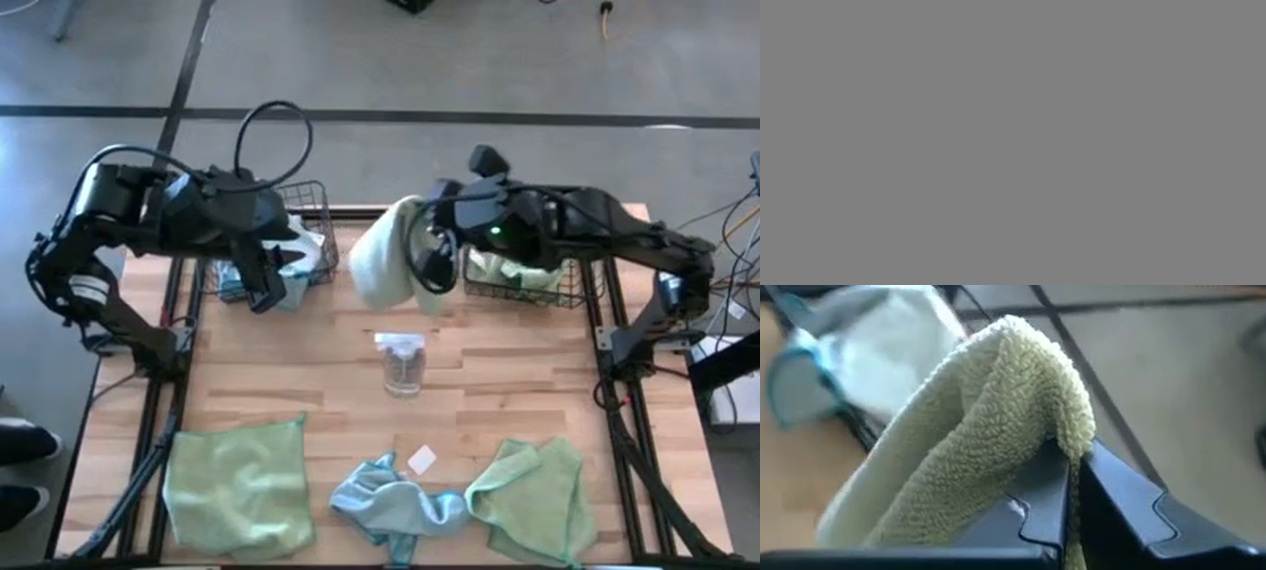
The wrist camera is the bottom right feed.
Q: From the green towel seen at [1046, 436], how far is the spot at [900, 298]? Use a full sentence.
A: distance from the green towel seen at [1046, 436] to the spot at [900, 298] is roughly 0.41m
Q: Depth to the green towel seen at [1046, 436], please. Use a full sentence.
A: The green towel seen at [1046, 436] appears at a camera distance of 0.11m.
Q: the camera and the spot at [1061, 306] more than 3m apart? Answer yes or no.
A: no
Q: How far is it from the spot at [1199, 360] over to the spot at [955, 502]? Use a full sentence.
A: The direct distance between the spot at [1199, 360] and the spot at [955, 502] works out to 2.64m.
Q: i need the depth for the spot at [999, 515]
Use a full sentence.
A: Along the camera's viewing axis, the spot at [999, 515] is 0.07m out.
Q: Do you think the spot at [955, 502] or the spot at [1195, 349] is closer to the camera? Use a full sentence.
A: Between the spot at [955, 502] and the spot at [1195, 349], the one that comes first in depth is the spot at [955, 502].
